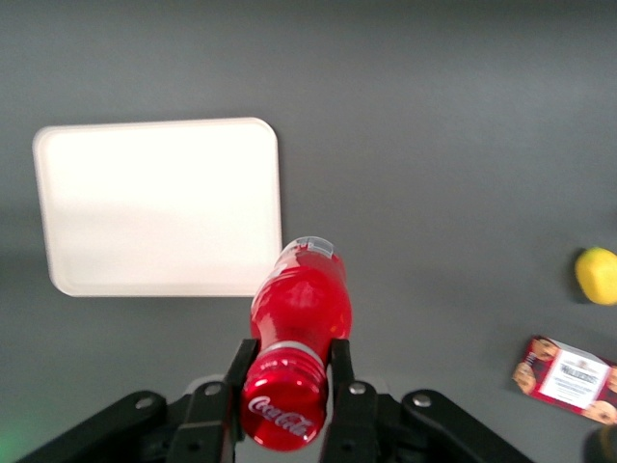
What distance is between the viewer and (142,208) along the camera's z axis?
0.559 meters

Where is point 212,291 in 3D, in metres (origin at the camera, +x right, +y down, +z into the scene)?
(-0.156, 0.093, 0.577)

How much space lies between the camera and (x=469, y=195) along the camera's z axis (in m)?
0.535

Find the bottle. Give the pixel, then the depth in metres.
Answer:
(301, 309), 0.162 metres

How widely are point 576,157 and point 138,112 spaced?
2.074ft

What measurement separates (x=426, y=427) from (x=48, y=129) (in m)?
0.650

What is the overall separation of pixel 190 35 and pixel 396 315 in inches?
19.98

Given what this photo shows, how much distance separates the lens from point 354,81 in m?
0.518

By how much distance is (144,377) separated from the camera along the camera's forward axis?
23.84 inches

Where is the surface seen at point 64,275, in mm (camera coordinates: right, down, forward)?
(-392, 68, 580)

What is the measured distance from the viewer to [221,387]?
0.371ft

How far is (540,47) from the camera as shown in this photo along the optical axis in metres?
0.500

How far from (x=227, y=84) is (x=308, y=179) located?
17.8cm

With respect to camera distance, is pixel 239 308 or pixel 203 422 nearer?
pixel 203 422

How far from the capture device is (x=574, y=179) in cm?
52.5

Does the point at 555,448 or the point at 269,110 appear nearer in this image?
the point at 269,110

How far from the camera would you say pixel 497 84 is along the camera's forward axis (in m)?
0.510

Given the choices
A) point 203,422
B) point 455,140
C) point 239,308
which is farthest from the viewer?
point 239,308
